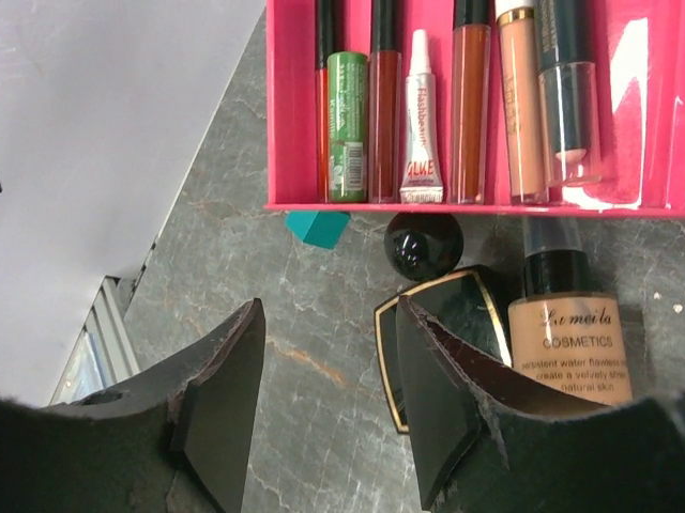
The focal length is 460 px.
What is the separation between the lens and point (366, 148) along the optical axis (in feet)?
0.705

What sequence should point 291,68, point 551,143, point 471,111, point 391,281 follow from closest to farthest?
point 551,143 → point 471,111 → point 291,68 → point 391,281

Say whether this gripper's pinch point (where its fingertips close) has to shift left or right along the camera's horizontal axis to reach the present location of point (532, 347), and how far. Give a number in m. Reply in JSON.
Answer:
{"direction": "right", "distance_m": 0.069}

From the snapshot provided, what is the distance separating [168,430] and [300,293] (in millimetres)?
240

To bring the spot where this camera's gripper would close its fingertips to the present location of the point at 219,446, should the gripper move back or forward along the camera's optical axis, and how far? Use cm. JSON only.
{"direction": "back", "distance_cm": 6.0}

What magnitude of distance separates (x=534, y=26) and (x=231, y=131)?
30.6cm

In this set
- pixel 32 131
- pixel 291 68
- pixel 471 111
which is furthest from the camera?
pixel 32 131

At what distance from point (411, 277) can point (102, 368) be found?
1.469 feet

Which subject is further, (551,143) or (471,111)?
(471,111)

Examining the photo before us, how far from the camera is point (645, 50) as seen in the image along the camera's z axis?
0.448 ft

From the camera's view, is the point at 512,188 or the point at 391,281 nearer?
the point at 512,188

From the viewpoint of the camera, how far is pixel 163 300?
1.433ft

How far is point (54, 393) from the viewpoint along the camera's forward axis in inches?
23.27

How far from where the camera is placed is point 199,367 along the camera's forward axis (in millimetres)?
90

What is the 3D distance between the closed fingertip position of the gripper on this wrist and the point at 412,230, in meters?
0.049

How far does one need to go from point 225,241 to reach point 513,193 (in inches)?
10.51

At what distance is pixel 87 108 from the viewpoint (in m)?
0.451

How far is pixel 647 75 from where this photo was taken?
13.6 centimetres

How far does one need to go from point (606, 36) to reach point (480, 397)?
0.129 m

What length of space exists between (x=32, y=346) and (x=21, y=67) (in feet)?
1.061

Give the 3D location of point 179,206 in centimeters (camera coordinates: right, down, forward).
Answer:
(-16.2, -4.9, 45.5)

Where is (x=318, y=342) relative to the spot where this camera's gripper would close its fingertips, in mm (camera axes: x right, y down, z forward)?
(-11, 35, 133)

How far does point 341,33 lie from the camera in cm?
22.4

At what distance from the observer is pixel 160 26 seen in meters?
0.451

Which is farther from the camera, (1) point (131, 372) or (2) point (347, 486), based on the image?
(1) point (131, 372)

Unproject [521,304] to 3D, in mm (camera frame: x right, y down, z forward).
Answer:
(64, 17, 166)

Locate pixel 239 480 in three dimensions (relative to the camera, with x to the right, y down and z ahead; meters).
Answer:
(-0.024, 0.053, 0.108)
